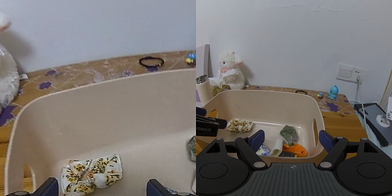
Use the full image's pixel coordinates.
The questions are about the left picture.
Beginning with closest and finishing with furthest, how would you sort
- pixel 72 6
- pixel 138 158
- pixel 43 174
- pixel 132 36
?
pixel 43 174
pixel 138 158
pixel 72 6
pixel 132 36

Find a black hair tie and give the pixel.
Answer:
(152, 62)

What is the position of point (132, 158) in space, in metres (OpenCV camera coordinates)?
(0.049, 0.085, 0.311)

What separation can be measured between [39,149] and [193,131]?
0.23m

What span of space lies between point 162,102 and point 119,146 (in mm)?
88

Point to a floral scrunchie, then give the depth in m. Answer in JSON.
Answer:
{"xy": [92, 176], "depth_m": 0.272}

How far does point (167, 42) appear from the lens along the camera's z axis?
1.915 ft

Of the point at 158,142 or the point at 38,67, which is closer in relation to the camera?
the point at 158,142

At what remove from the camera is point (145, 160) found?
30.7 centimetres

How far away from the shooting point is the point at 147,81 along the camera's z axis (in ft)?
0.91

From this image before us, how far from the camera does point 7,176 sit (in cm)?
16.9

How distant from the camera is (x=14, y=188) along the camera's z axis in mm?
171

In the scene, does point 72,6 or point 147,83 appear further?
point 72,6

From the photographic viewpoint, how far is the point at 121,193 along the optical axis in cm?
26.9

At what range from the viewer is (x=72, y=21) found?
0.51 meters

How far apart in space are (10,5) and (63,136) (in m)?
0.35

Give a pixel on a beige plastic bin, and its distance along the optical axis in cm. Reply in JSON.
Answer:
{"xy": [91, 103], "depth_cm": 27.5}

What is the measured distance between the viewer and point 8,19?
15.89 inches

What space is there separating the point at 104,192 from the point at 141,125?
105 millimetres

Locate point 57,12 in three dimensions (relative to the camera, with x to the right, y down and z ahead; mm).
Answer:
(-91, -198, 493)
